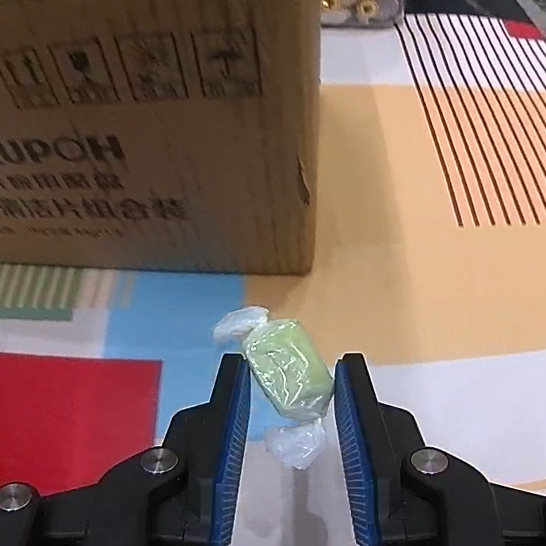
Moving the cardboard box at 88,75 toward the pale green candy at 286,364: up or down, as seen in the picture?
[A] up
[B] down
[B]
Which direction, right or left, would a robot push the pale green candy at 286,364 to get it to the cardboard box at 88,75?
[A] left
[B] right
[A]
